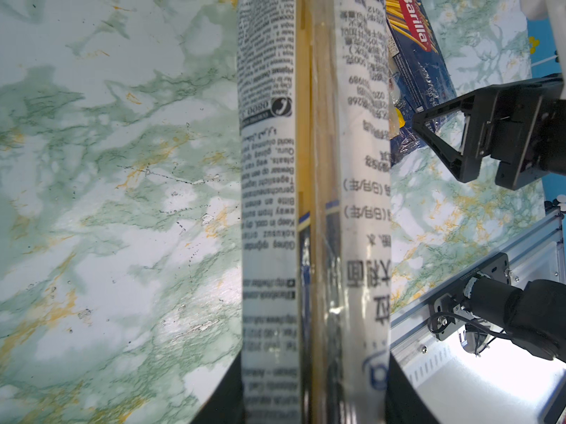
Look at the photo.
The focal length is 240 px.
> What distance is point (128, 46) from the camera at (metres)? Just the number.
0.221
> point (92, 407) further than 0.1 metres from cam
yep
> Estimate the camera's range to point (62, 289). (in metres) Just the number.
0.230
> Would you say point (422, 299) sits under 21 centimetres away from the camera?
nope
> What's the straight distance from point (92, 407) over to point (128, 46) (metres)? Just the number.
0.299
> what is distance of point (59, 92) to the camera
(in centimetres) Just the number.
21.3
